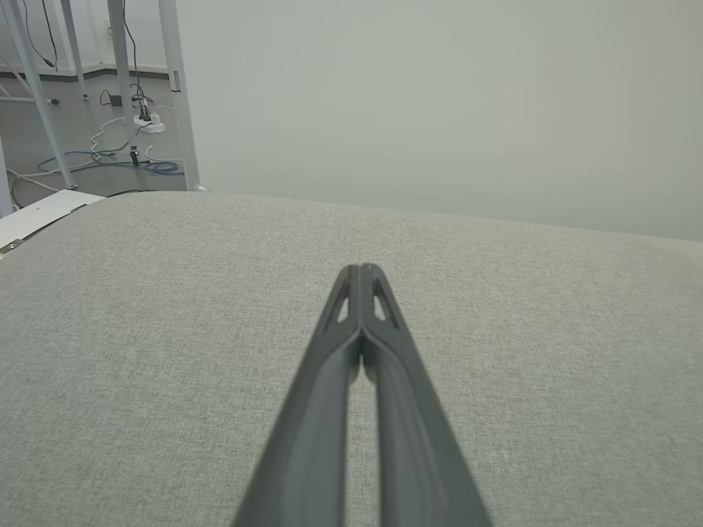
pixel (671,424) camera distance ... 9.0 inches
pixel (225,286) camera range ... 11.7 inches
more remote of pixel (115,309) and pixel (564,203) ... pixel (564,203)
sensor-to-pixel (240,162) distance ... 27.2 inches
